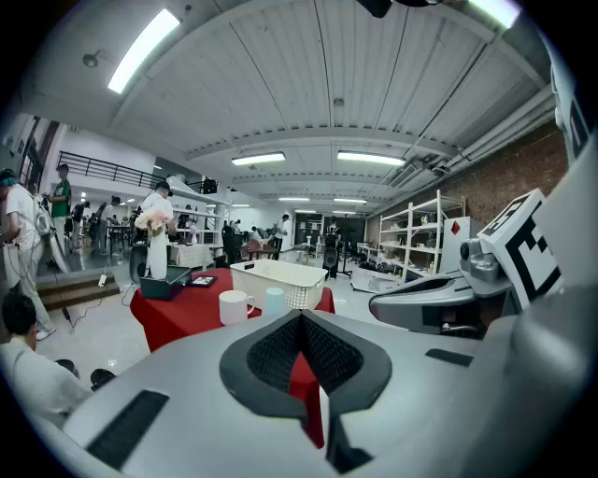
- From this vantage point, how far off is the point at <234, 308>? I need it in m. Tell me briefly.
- The camera is separated from the point at <234, 308> by 0.36 m.
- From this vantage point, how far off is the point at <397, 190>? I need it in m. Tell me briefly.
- The camera is separated from the point at <397, 190> by 3.78 m.
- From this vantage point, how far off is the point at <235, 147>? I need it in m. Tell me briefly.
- The camera is separated from the point at <235, 147> by 2.35 m.
